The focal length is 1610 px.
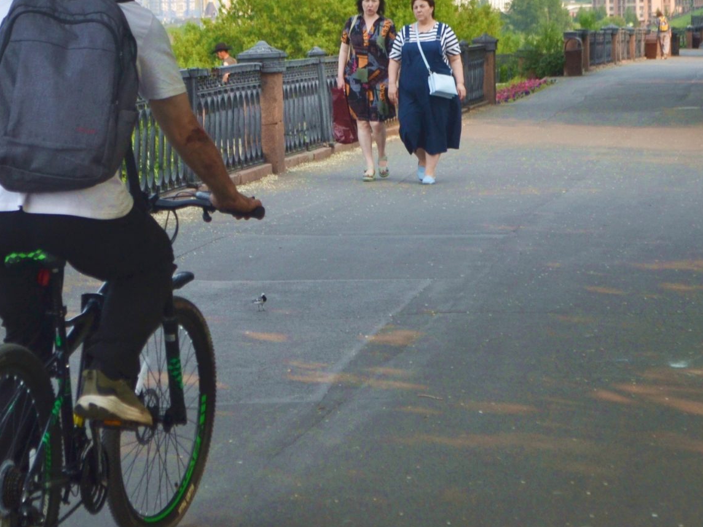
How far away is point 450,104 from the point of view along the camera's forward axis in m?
15.0

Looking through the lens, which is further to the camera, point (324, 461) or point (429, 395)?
point (429, 395)

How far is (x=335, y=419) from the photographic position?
6.33 m

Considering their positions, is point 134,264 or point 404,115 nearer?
point 134,264

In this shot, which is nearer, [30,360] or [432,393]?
[30,360]

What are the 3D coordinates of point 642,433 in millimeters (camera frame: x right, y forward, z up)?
(1073, 6091, -629)

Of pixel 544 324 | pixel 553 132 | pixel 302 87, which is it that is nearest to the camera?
pixel 544 324

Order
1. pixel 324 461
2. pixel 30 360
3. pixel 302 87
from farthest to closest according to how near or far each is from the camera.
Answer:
pixel 302 87 → pixel 324 461 → pixel 30 360

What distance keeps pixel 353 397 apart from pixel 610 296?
9.38 feet

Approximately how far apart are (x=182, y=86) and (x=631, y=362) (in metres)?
3.75

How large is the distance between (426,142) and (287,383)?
833 centimetres

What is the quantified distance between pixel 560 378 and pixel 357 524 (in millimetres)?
2292

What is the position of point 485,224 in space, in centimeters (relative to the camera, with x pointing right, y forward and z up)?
(100, 1227, 30)

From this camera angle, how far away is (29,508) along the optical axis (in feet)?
13.4

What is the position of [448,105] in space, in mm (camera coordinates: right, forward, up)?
(896, 15013, 1471)

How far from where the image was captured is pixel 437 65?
14748 mm

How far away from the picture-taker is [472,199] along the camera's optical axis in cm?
1391

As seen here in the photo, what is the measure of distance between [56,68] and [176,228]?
0.93 metres

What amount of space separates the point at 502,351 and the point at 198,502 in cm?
271

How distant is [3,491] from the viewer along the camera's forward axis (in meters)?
3.95

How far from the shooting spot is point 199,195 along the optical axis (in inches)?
183

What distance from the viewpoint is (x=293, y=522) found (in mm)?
4958

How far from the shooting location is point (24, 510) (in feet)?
13.3
